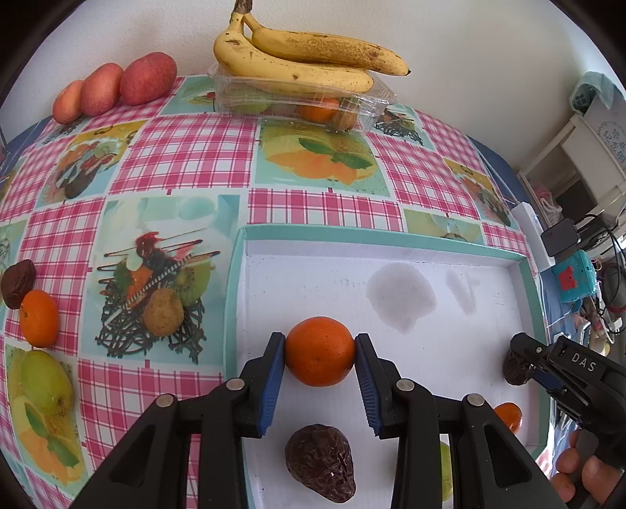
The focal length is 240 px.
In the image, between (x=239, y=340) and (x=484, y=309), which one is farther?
(x=484, y=309)

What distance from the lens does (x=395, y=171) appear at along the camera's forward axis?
21.4 centimetres

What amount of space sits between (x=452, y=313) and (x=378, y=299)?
7.1 centimetres

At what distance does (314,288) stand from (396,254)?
0.067 meters

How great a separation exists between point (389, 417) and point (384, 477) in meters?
0.105

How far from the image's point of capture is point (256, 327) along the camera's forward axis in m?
0.132

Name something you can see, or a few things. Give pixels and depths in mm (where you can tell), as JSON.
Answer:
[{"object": "round orange mandarin", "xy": [320, 351], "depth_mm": 102}, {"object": "clear plastic box", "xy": [243, 93]}, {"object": "wrinkled dark brown fruit", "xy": [321, 461], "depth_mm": 87}]

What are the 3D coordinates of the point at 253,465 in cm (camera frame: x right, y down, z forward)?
(-3.5, 10.6, 10.0)

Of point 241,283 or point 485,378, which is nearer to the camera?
point 241,283

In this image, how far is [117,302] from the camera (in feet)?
0.376

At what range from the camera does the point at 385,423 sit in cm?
5.9

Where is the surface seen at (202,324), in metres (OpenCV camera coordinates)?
(-0.067, 0.028, 0.127)

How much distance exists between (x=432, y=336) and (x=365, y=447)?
9.2 cm

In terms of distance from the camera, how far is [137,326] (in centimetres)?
11.4

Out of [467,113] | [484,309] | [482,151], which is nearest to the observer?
[484,309]

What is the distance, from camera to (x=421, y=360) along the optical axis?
150mm

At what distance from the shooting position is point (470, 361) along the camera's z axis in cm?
16.0

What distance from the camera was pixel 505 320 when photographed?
189mm
